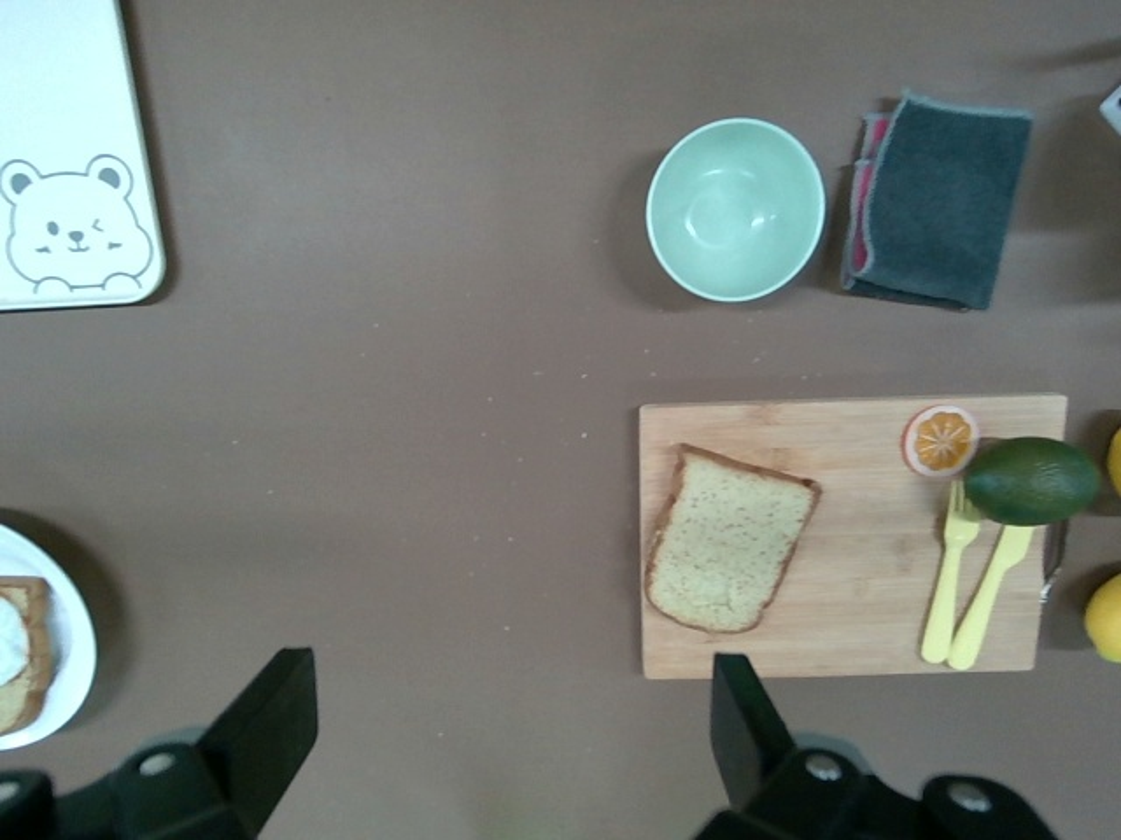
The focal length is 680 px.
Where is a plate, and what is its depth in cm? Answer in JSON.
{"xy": [21, 559], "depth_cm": 56.6}
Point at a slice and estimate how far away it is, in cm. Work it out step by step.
Pixel: (733, 517)
Endpoints: (658, 524), (786, 564)
Size in the image = sqrt((786 - 658)^2 + (564 - 524)^2) = 134 px
Actual size ≈ 10.8 cm
Depth = focal length * actual size / size in the image = 680 * 10.8 / 134 = 54.8 cm
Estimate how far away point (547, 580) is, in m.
0.58
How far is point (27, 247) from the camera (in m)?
0.53
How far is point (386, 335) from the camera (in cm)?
53.7
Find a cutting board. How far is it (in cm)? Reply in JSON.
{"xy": [846, 613], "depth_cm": 56.1}
